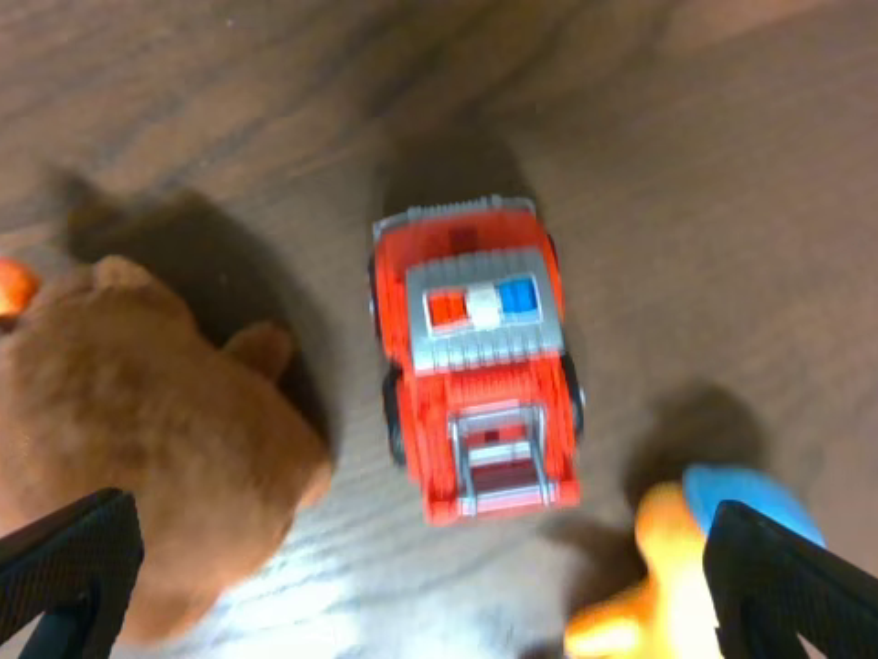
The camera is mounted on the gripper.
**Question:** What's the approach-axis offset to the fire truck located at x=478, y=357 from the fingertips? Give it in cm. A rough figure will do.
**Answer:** That'd be 6 cm.

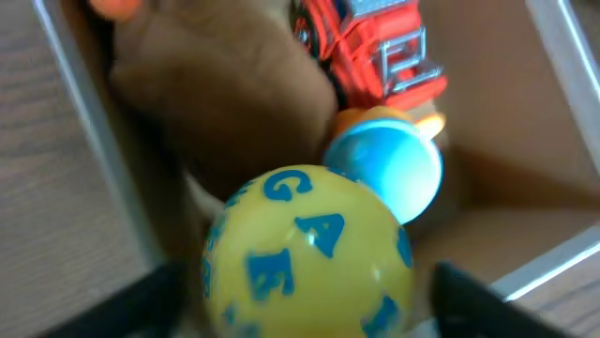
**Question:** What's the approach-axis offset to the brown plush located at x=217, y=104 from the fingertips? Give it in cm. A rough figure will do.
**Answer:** That'd be 4 cm.

